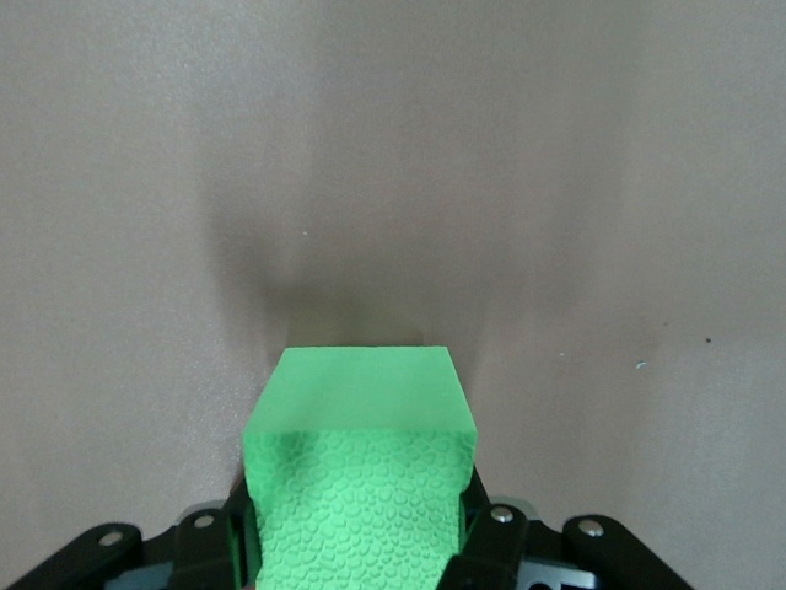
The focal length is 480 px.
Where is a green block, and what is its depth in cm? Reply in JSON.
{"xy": [361, 435], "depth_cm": 12.1}
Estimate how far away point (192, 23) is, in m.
0.145
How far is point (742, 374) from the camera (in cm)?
20.9
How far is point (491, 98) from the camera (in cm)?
16.3
